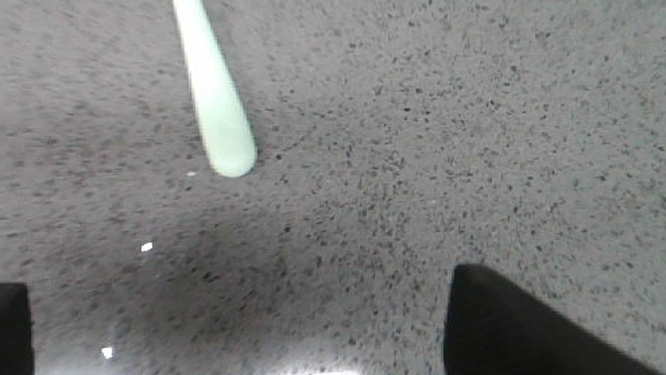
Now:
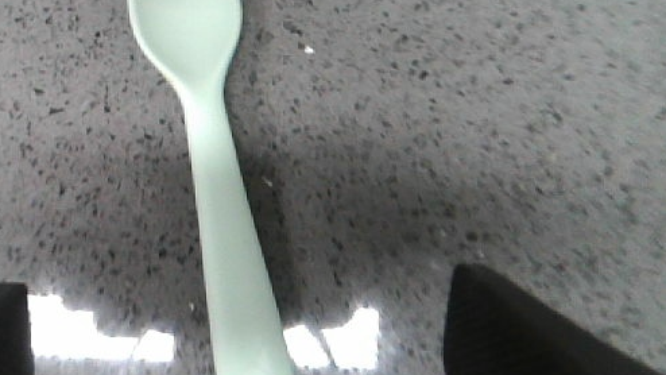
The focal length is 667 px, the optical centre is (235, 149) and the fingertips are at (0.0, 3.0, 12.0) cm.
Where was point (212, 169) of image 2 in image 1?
[191, 16]
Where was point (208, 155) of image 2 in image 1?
[187, 7]
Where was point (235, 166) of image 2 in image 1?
[206, 21]
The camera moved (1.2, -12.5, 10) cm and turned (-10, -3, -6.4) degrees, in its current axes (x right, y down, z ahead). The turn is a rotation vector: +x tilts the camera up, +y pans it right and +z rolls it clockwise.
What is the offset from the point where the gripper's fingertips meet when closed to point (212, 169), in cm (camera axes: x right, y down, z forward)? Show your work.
Match in image 1: (191, 16)
Lens distortion: small
Corrected for the turn = (191, 16) rotated by (10, 3, 6.4) degrees = (247, -113)
Parallax in y = -113 - 169 = -282 px
Pixels from centre = -113 - 149 = -262 px
Depth = (focal length * move down - pixels from centre * move ahead) / parallax = (667 * (-12.5) - (-262) * 10) / (-282) = (-8337.5 - (-2620)) / (-282) = -5717.5 / (-282) = 20.3 cm
Right of the camera = (x - centre x) * depth / focal length = (212 - 235) * 20.3 / 667 = -0.7 cm
Down from the camera = (y - centre y) * depth / focal length = (169 - 149) * 20.3 / 667 = 0.6 cm
From the fingertips = (right, down, depth) - fingertips = (-0.7, 0.6, 20.3) - (0.0, 3.0, 12.0) = (-0.7, -2.4, 8.3) cm
Between the fingers? no
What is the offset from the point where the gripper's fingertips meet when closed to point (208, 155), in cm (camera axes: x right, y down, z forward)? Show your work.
Match in image 1: (187, 7)
Lens distortion: small
Corrected for the turn = (187, 7) rotated by (10, 3, 6.4) degrees = (244, -123)
Parallax in y = -123 - 155 = -278 px
Pixels from centre = -123 - 149 = -272 px
Depth = (focal length * move down - pixels from centre * move ahead) / parallax = (667 * (-12.5) - (-272) * 10) / (-278) = (-8337.5 - (-2720)) / (-278) = -5617.5 / (-278) = 20.2 cm
Right of the camera = (x - centre x) * depth / focal length = (208 - 235) * 20.2 / 667 = -0.8 cm
Down from the camera = (y - centre y) * depth / focal length = (155 - 149) * 20.2 / 667 = 0.2 cm
From the fingertips = (right, down, depth) - fingertips = (-0.8, 0.2, 20.2) - (0.0, 3.0, 12.0) = (-0.8, -2.8, 8.2) cm
Between the fingers? no
